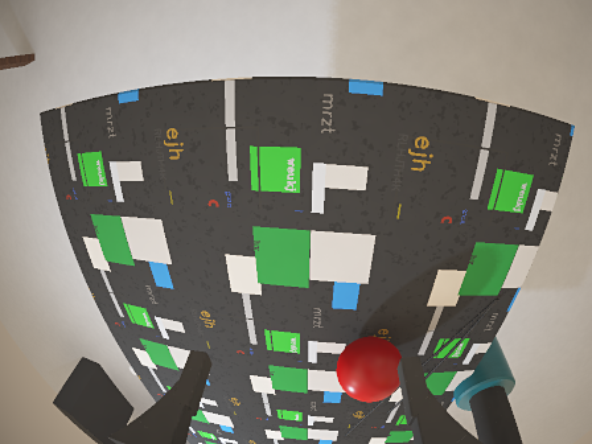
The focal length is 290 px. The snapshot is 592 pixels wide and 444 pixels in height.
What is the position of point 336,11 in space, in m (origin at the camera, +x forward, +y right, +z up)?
(0.752, 0.109, 0.664)

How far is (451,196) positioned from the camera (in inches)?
7.92

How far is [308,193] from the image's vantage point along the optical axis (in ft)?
0.718

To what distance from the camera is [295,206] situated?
226 millimetres

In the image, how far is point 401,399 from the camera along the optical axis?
0.333 m

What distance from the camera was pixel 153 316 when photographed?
1.045 feet

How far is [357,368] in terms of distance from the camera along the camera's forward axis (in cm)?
23.2

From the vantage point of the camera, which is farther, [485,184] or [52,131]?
[52,131]

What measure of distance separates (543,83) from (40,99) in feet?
7.308

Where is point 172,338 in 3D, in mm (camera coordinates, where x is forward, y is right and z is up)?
(333, -161, -147)

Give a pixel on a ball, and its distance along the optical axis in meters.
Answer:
[369,369], 0.227 meters

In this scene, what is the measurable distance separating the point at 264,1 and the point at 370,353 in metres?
1.001

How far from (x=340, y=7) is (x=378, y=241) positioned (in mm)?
865

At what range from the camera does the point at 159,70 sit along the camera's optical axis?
91.3cm

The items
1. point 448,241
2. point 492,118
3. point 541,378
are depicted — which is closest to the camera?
point 492,118

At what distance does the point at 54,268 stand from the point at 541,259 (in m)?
2.865

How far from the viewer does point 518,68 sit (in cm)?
70.5

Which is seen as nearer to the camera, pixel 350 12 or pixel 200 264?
pixel 200 264
